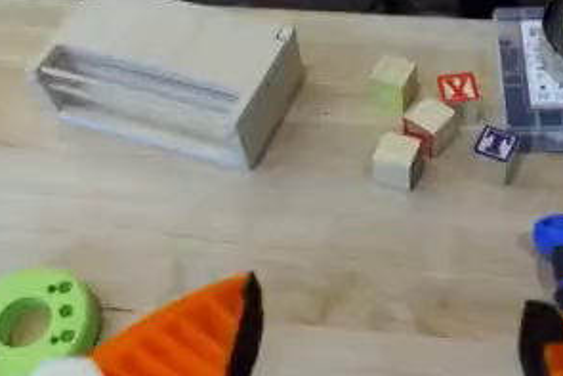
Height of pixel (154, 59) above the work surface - 0.05 m
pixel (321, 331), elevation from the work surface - 0.00 m
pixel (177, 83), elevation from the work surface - 0.04 m
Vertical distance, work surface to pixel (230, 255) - 0.00 m
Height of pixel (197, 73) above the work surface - 0.05 m
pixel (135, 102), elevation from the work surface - 0.02 m
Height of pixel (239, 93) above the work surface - 0.05 m
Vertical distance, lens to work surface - 0.44 m
